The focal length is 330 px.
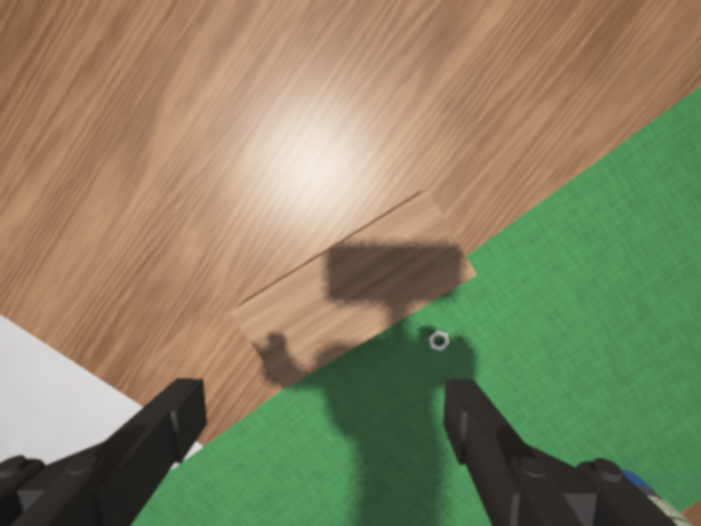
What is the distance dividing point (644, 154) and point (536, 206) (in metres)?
0.08

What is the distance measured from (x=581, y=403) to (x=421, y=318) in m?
0.14

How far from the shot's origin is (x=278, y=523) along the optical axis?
25.6 centimetres

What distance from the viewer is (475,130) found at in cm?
21.4

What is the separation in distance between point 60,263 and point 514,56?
32.9cm

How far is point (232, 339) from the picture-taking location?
23.4cm

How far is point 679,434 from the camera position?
248 millimetres

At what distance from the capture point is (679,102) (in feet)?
0.70

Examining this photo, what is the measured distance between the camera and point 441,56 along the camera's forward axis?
20.7 centimetres

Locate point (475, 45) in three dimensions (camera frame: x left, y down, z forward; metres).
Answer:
(-0.079, -0.136, 0.206)

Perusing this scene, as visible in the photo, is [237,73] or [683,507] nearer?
[237,73]

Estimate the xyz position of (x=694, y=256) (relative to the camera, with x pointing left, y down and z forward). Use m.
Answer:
(-0.238, -0.004, 0.228)

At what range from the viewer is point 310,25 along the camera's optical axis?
0.669 ft

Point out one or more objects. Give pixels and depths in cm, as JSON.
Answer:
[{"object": "nut", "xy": [441, 343], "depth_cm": 23.2}, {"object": "block", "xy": [353, 289], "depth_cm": 19.7}]

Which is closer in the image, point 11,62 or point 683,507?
point 11,62

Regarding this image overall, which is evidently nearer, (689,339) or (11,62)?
(11,62)

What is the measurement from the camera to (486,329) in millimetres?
234

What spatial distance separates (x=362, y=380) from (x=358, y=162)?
0.502 feet
